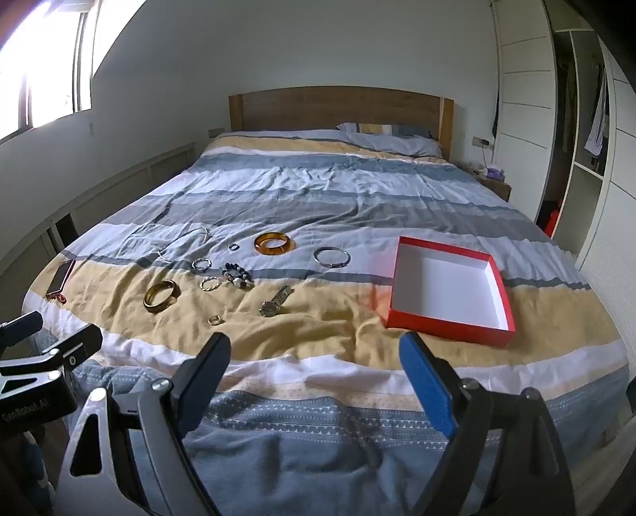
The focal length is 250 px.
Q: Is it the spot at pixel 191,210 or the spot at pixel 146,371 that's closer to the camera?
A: The spot at pixel 146,371
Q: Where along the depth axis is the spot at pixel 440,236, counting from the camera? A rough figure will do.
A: 52 centimeters
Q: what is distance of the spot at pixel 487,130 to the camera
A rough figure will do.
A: 149 centimeters
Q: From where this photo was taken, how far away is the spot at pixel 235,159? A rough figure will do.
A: 129 centimeters
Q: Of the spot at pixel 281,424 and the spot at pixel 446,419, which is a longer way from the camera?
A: The spot at pixel 281,424
